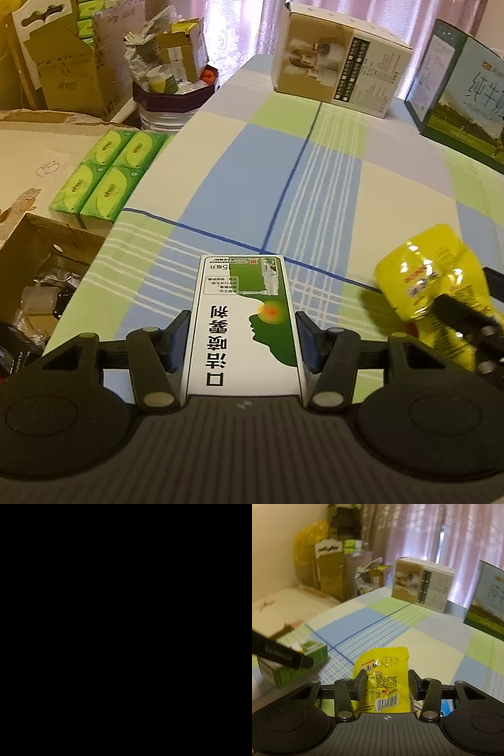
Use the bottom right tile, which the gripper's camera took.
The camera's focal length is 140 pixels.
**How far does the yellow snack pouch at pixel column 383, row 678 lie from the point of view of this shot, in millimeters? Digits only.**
140

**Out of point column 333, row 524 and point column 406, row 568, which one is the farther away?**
point column 333, row 524

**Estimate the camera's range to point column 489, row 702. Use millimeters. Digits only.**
51

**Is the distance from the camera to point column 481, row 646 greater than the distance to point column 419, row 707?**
yes

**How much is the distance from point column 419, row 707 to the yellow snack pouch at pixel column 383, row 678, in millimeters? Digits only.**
75

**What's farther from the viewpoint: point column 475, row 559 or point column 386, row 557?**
point column 386, row 557

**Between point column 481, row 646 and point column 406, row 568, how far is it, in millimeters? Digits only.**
306

